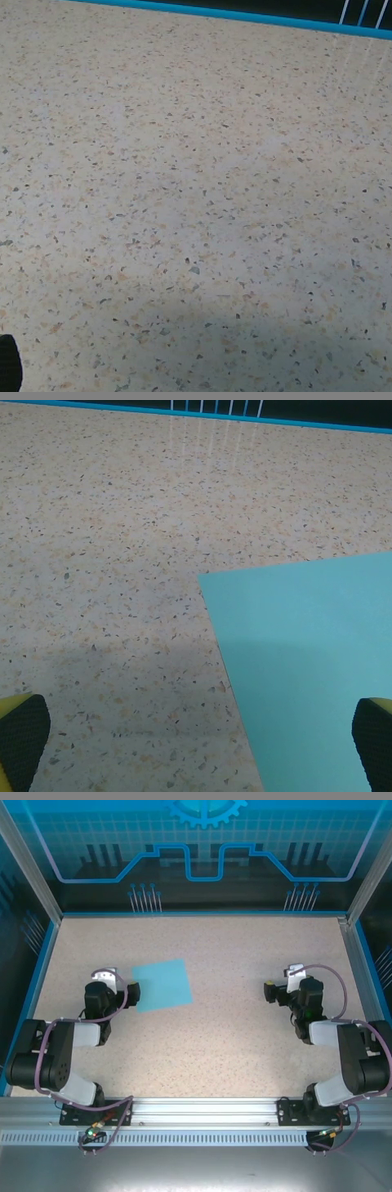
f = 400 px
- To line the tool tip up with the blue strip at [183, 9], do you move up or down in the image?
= up
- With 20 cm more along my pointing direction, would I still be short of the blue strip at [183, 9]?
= yep
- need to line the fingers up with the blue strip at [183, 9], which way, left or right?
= left
